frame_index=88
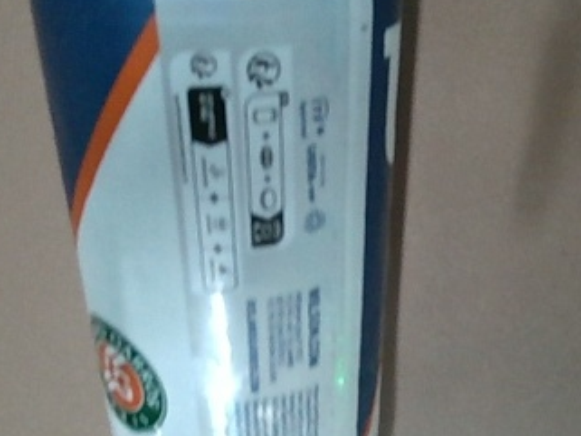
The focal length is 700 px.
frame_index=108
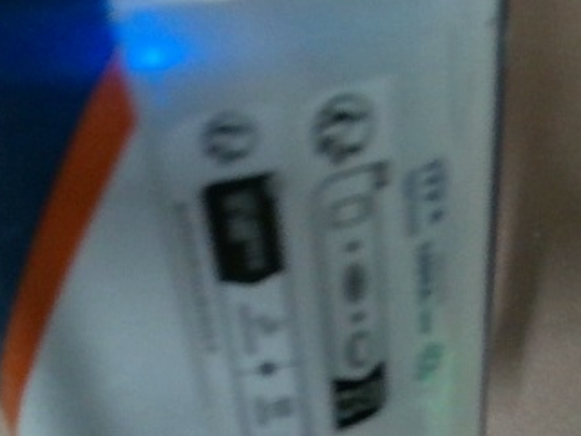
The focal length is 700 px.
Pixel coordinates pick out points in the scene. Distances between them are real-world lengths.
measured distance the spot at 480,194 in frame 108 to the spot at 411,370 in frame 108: 27 mm.
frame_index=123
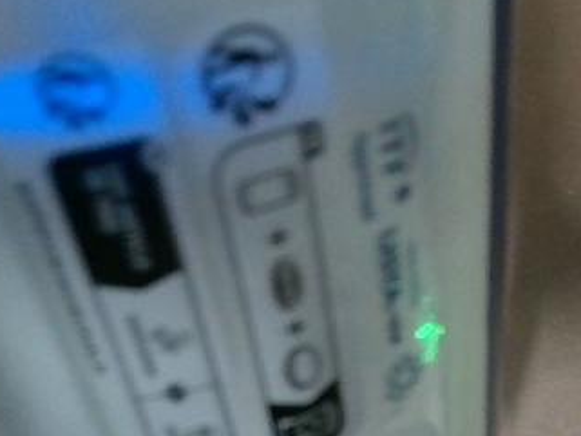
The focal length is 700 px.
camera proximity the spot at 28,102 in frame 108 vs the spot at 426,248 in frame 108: The spot at 28,102 in frame 108.
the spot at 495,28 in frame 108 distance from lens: 101 mm.
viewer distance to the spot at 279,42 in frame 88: 116 mm.
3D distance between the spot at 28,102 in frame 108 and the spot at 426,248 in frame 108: 48 mm.
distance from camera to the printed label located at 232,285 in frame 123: 70 mm.
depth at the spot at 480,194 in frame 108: 98 mm.
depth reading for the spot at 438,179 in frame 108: 87 mm.
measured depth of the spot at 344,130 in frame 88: 129 mm.
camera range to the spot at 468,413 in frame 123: 105 mm.
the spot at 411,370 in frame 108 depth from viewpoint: 91 mm.
